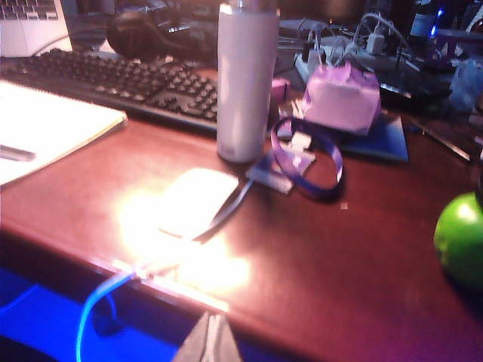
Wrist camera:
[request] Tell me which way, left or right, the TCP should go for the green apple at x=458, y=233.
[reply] right
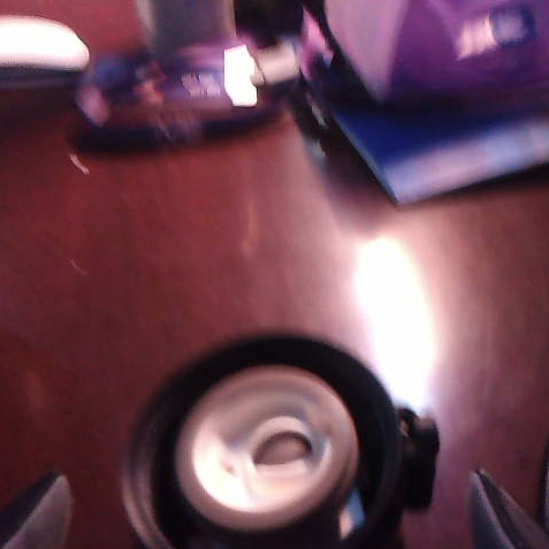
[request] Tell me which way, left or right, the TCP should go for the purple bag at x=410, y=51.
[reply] right
